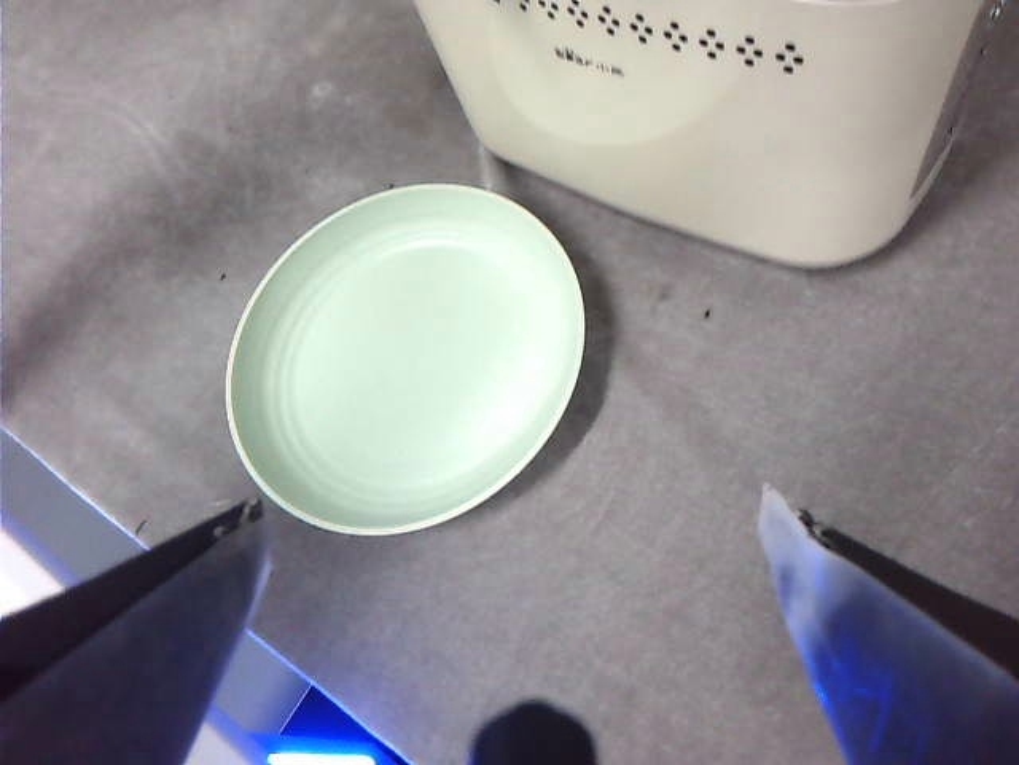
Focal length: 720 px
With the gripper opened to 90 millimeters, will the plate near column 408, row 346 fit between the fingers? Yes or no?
No.
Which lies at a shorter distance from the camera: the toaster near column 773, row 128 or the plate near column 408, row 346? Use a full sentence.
Between the toaster near column 773, row 128 and the plate near column 408, row 346, the one that comes first in depth is the toaster.
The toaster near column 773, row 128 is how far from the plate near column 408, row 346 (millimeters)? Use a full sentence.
Measured point to point, the plate near column 408, row 346 and the toaster near column 773, row 128 are 214 millimeters apart.
